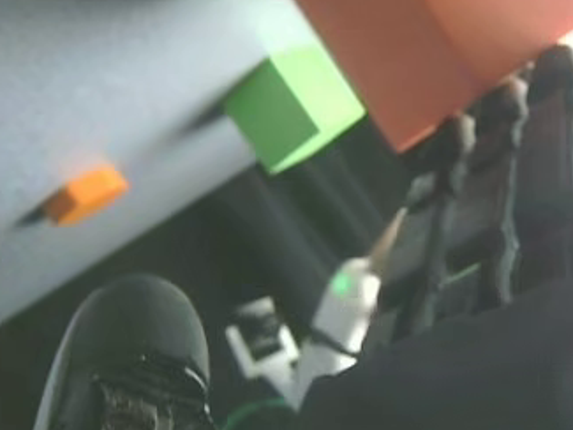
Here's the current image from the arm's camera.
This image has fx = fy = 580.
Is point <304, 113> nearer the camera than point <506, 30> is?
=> No
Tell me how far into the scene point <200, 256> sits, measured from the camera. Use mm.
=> 920 mm
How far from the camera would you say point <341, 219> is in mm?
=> 955 mm
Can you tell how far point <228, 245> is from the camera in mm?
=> 927 mm
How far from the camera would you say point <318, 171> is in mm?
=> 950 mm
